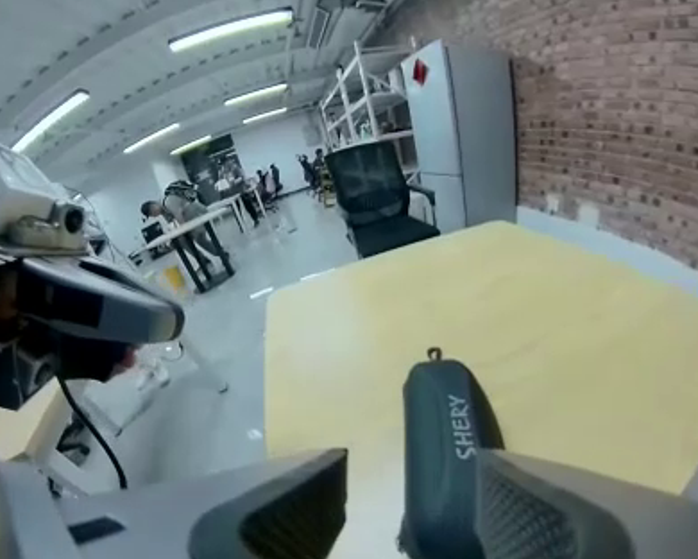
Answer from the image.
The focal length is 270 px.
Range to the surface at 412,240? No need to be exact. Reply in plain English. The range from the camera to the surface at 412,240 is 1.4 m.
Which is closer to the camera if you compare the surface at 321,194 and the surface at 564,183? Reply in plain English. Weighing the surface at 321,194 against the surface at 564,183 for camera distance, the nearer is the surface at 564,183.
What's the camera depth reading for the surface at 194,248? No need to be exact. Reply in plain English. Judging by eye, the surface at 194,248 is 3.1 m from the camera.
